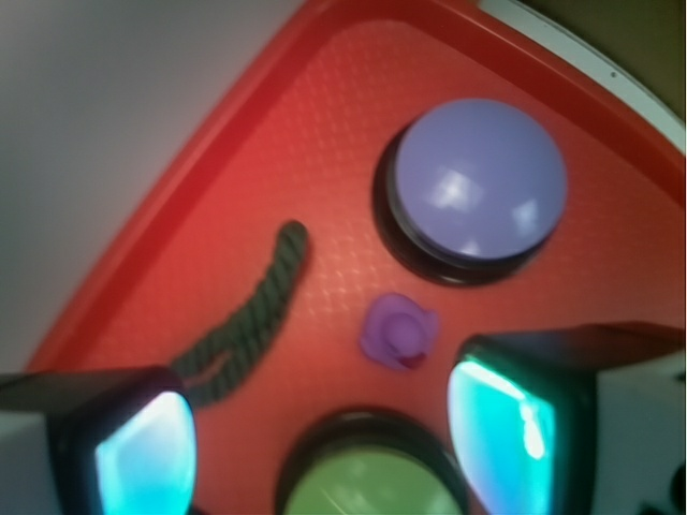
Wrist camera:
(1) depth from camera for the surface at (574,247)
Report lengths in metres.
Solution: The camera is 0.169 m from the surface at (574,247).
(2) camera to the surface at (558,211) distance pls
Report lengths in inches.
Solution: 5.5 in from the camera.
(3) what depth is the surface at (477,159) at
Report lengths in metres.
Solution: Around 0.143 m.
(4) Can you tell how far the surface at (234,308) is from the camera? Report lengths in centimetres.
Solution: It's about 17.5 cm away.
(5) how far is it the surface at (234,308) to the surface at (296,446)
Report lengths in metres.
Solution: Just about 0.071 m.
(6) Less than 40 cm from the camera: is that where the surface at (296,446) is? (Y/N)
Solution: Y
